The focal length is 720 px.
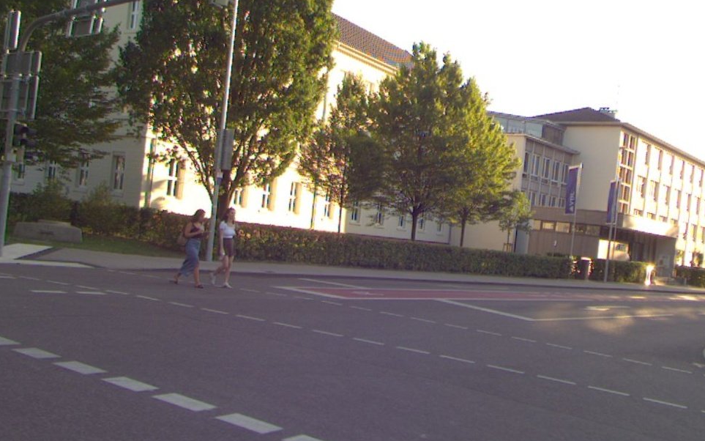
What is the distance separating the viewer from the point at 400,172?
37.5 meters

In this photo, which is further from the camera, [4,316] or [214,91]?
[214,91]

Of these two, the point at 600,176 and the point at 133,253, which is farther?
the point at 600,176

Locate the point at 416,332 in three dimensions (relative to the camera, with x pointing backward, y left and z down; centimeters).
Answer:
(-1257, -115, 189)

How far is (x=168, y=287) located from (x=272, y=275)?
7048mm

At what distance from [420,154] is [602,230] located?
20655mm

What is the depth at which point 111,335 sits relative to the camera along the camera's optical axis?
877 cm

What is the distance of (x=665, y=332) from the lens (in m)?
18.5

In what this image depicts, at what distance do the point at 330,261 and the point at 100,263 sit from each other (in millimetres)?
10247

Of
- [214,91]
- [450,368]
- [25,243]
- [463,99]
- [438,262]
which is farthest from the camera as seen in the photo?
[463,99]

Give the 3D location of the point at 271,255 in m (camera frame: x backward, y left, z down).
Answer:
(-25.78, 2.80, 1.20)

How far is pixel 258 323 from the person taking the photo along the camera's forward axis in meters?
11.3

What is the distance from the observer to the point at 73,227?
2736cm

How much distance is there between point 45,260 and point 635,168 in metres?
61.0

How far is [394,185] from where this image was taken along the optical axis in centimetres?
3795

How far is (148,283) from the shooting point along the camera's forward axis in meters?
15.9

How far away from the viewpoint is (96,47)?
2750cm

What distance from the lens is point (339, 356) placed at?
9.13 m

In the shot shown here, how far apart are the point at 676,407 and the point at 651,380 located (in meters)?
2.03

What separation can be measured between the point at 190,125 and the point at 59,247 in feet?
22.7

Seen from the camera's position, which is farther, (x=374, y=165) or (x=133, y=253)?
(x=374, y=165)

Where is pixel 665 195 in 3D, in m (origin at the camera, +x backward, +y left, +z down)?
(-76.32, -34.39, -2.64)

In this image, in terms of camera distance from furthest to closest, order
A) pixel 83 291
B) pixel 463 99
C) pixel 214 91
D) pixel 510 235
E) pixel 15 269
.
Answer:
1. pixel 510 235
2. pixel 463 99
3. pixel 214 91
4. pixel 15 269
5. pixel 83 291
